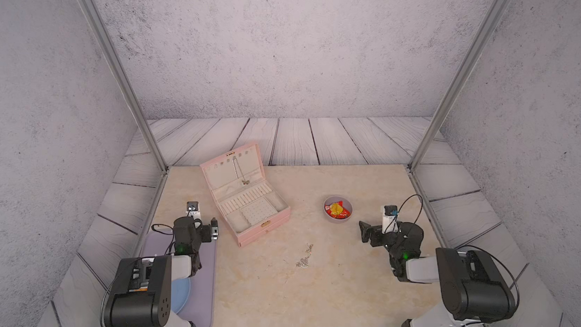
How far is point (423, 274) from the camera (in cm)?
63.3
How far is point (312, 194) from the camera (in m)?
1.135
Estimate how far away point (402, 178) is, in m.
1.202
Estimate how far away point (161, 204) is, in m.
1.107
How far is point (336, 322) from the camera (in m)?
0.807
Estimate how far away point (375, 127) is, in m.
1.113
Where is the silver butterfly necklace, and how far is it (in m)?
(235, 159), 0.978 m
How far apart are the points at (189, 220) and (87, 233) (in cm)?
30.2
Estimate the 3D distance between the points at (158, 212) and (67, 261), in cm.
40.1
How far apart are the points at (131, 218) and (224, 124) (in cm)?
51.8
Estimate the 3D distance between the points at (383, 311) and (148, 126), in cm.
110.5
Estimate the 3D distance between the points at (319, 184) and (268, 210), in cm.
29.8
